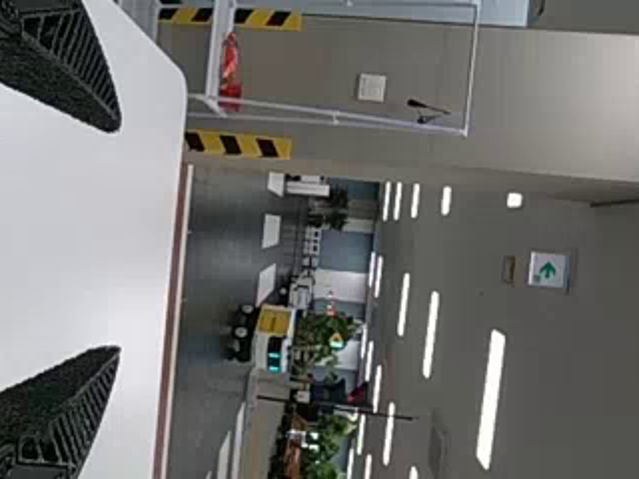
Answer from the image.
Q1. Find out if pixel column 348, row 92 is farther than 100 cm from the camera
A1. Yep

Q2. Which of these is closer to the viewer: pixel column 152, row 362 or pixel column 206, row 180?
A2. Pixel column 152, row 362

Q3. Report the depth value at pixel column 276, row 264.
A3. 849 cm

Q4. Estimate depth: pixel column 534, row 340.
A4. 350 cm

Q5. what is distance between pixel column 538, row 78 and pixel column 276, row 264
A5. 680 cm

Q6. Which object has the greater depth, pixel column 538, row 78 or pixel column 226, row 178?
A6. Pixel column 226, row 178

